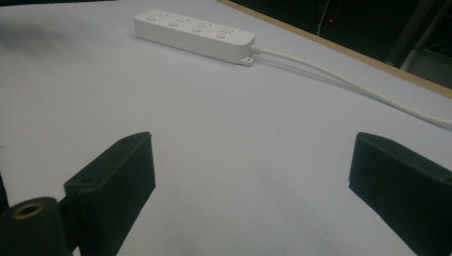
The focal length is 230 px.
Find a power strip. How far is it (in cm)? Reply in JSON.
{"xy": [220, 42], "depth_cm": 34.7}
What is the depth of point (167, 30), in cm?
36.7
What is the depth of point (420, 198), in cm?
6.8
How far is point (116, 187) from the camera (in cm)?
6.7
